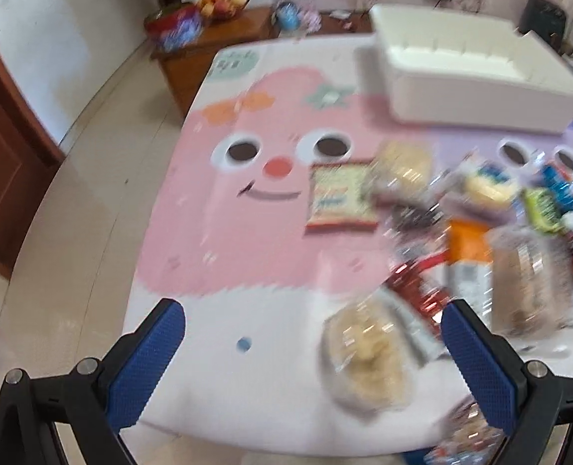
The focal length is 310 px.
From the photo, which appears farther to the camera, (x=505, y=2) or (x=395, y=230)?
(x=505, y=2)

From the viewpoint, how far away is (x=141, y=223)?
1.244 m

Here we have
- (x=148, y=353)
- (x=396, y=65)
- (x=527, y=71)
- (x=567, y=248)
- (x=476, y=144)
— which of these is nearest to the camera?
(x=148, y=353)

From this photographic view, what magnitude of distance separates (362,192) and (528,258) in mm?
175

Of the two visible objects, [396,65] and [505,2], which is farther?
[505,2]

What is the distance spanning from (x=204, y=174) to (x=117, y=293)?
978mm

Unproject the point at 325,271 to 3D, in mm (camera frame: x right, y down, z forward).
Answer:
(36, 36, 281)

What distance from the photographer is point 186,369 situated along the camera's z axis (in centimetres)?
25.4

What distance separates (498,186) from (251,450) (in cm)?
33.7

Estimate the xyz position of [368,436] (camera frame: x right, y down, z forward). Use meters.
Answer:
(0.062, 0.165, 0.200)

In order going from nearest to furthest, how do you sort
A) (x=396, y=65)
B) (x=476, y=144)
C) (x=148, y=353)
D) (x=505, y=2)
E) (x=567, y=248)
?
(x=148, y=353)
(x=567, y=248)
(x=396, y=65)
(x=476, y=144)
(x=505, y=2)

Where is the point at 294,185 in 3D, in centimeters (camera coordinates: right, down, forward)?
(0.9, -5.2, 33.8)

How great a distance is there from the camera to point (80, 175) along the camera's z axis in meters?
1.519

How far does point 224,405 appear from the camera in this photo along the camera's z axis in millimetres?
233

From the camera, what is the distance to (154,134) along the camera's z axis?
155.9cm

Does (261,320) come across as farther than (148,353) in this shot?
Yes

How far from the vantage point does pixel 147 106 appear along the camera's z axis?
1746mm

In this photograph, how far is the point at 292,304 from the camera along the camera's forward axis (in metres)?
0.271

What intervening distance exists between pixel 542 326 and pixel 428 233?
0.473 ft

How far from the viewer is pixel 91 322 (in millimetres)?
1042

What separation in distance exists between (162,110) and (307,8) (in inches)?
41.27

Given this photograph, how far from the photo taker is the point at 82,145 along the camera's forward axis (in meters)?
1.691

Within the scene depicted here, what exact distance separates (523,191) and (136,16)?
10.339ft
